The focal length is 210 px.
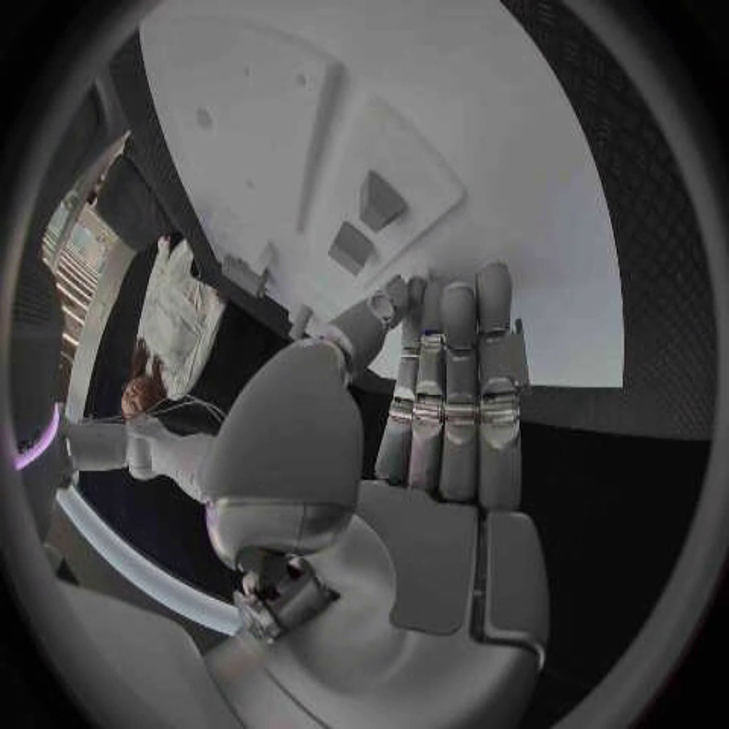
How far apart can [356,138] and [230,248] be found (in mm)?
209

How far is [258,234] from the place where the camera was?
0.17 metres

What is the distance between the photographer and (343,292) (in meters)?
0.20

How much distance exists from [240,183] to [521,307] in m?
0.21

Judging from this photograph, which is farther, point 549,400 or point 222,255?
point 222,255

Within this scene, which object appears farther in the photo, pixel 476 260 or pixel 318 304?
pixel 318 304

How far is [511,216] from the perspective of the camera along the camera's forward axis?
71 mm

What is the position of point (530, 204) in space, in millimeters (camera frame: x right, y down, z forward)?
(69, -55, 61)

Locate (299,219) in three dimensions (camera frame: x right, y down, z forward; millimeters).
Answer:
(-48, -83, 128)

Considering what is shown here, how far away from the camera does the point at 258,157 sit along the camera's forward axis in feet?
0.29

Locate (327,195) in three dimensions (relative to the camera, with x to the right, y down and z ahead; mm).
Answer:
(-25, -83, 108)

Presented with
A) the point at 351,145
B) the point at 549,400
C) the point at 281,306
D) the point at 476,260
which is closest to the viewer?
the point at 351,145

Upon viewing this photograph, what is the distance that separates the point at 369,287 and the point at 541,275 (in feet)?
0.42

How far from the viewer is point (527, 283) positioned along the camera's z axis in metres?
0.09

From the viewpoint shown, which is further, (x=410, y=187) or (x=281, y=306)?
(x=281, y=306)

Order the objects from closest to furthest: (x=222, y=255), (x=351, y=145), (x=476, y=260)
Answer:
1. (x=351, y=145)
2. (x=476, y=260)
3. (x=222, y=255)

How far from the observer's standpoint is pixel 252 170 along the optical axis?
0.322ft

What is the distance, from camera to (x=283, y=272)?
0.23 m

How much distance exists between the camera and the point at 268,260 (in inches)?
7.98

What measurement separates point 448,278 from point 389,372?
0.28 meters

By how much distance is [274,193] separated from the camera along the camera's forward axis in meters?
0.11

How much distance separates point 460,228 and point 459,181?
22mm

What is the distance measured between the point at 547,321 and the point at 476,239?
0.07 metres
